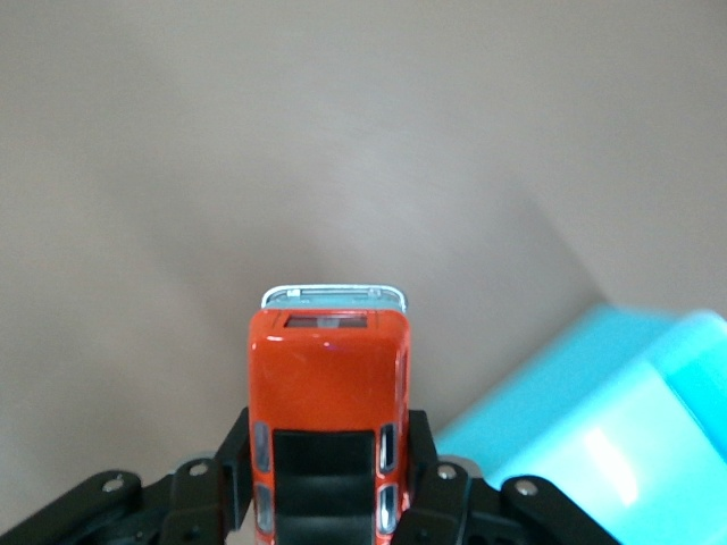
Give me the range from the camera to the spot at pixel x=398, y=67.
About 0.31 meters
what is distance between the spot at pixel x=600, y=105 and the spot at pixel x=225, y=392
About 0.35 meters
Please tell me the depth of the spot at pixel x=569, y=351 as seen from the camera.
About 0.32 meters
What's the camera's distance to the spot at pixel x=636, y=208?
About 0.33 meters
